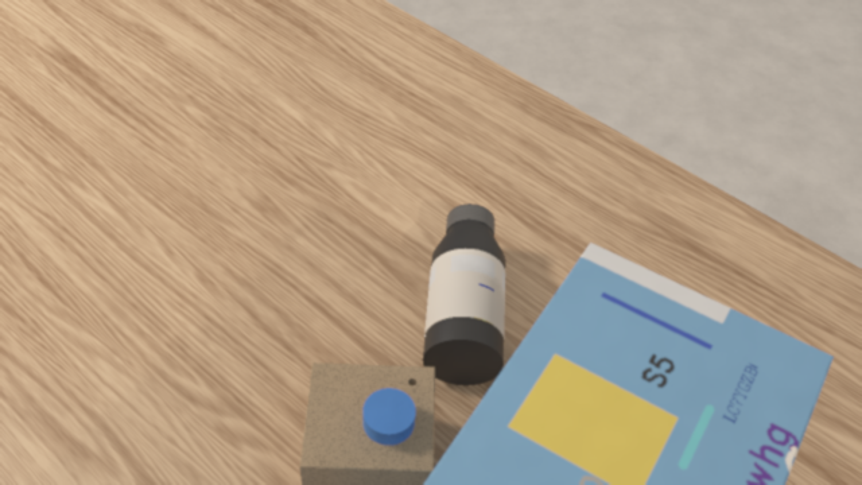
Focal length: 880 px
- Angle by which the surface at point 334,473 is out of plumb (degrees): 2 deg
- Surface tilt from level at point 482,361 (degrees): 90 deg
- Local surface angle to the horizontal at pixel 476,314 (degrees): 12 deg
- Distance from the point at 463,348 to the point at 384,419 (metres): 0.07 m
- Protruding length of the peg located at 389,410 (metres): 0.01 m
